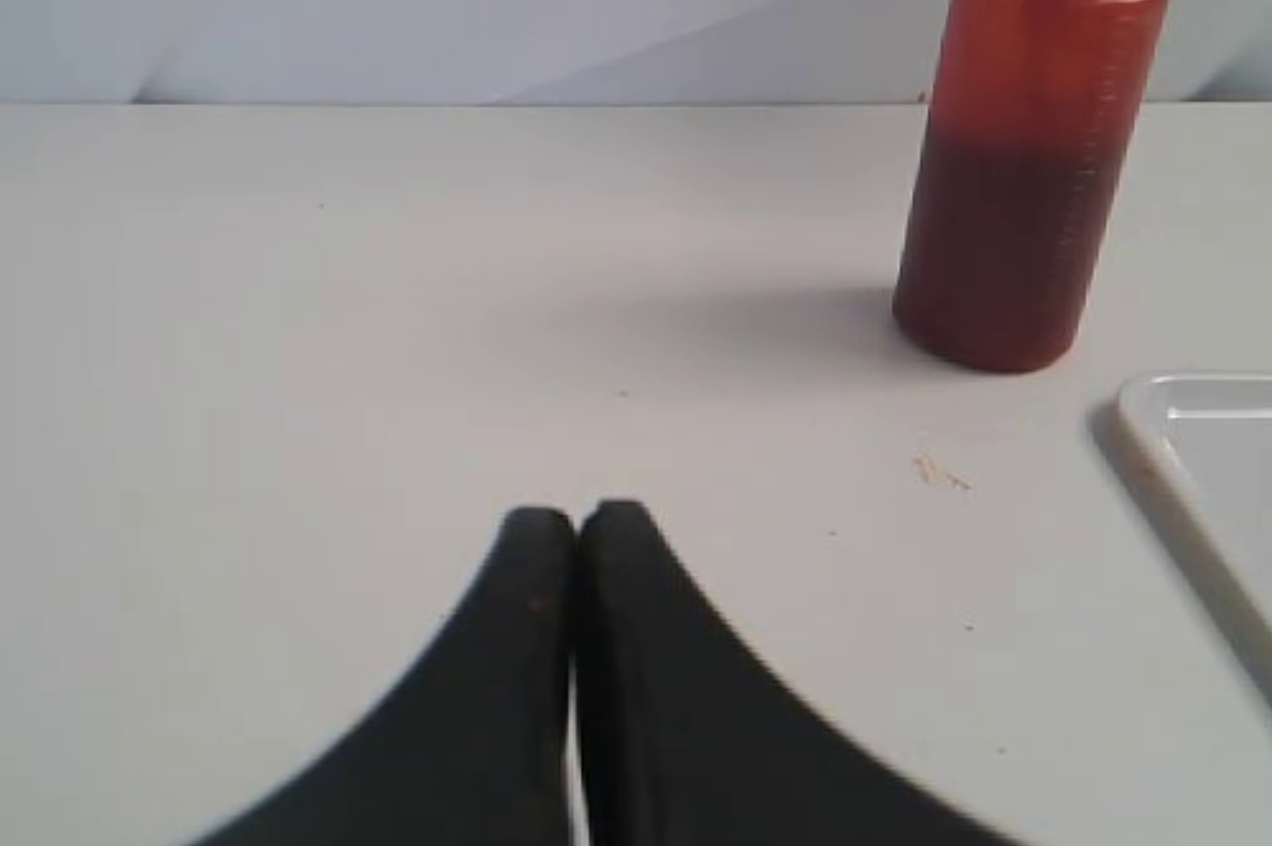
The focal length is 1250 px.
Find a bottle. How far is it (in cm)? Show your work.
Pixel: (1059, 3)
Opposite edges: (945, 48), (1139, 101)
Apparent size = sqrt((1139 - 945)^2 + (101 - 48)^2) = 201 px
Physical size ≈ 6.7 cm
Distance from the camera = focal length * physical size / apparent size = 1250 * 6.7 / 201 = 41.7 cm
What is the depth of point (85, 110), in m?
0.661
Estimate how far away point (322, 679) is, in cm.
34.6
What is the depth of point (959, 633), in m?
0.367
